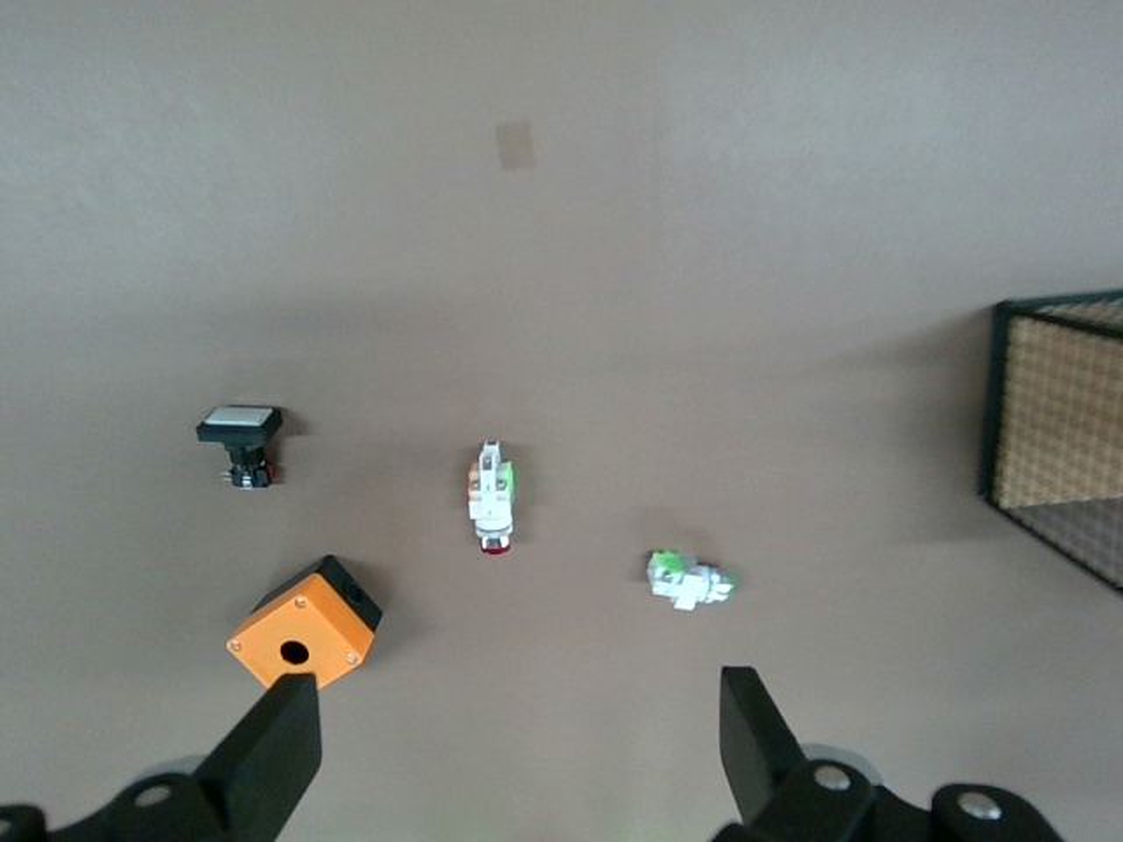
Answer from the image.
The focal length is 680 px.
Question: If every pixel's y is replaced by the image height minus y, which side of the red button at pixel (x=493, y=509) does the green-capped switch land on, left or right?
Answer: right

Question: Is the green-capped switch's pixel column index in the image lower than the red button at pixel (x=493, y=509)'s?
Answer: no

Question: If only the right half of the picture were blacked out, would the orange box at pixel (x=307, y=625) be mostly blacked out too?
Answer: no

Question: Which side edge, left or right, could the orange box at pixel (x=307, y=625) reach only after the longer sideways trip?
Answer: right

